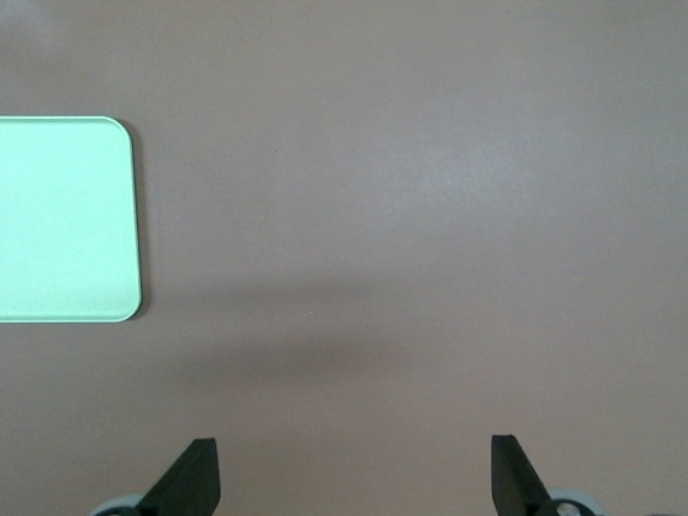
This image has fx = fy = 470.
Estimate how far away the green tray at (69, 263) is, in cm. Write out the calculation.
True size ~ 26.6 cm
Edge pixels: (69, 118), (69, 321)
Apparent size = 321 - 118 = 203 px
Distance = focal length * true size / apparent size = 470 * 26.6 / 203 = 61.6 cm
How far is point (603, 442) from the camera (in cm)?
64.4
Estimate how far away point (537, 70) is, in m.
0.58
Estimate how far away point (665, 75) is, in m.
0.58
